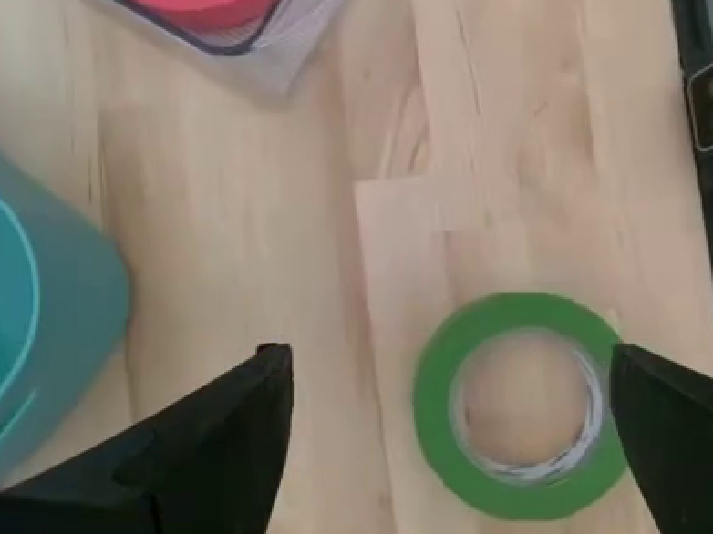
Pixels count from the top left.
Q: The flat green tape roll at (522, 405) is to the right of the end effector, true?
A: Yes
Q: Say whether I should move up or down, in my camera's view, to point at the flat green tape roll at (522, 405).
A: Down
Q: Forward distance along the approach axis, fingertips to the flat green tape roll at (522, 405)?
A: Approx. 18.8 centimeters
